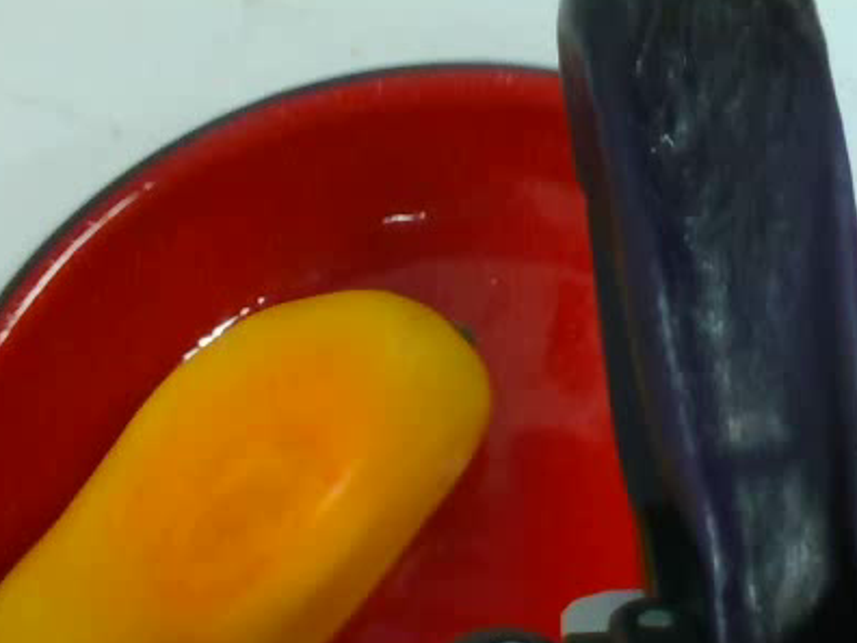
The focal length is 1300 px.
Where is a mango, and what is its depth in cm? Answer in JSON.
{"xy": [286, 462], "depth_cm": 25.5}
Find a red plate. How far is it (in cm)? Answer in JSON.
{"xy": [420, 185], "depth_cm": 30.9}
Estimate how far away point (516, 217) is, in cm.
31.4
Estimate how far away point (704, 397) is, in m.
0.165
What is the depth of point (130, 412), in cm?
29.8
